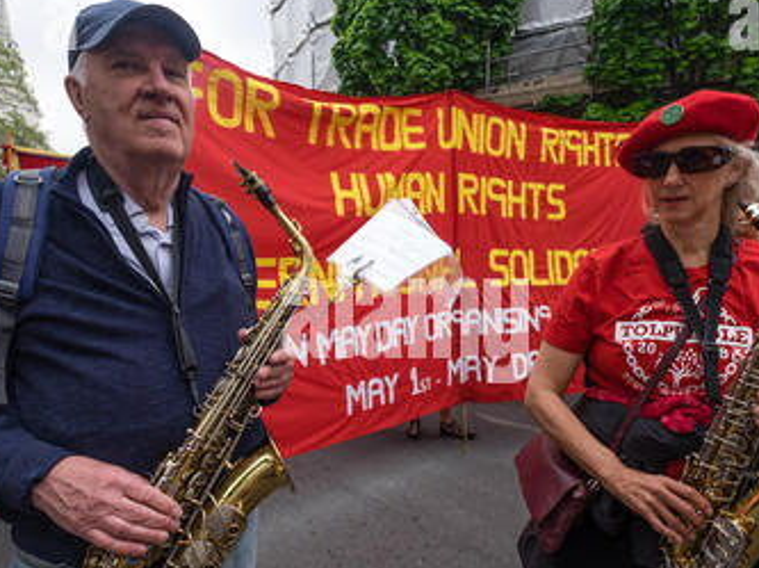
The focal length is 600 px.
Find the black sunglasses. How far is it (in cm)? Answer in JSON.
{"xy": [682, 160], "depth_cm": 98.7}
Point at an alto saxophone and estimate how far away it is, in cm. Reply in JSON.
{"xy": [206, 471], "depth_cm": 92.7}
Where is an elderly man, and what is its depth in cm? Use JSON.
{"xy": [96, 356], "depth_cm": 79.3}
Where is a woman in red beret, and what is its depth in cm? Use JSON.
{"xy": [678, 407], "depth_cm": 95.1}
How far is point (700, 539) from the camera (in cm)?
99.3
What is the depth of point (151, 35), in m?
0.826
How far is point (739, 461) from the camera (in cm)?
96.7
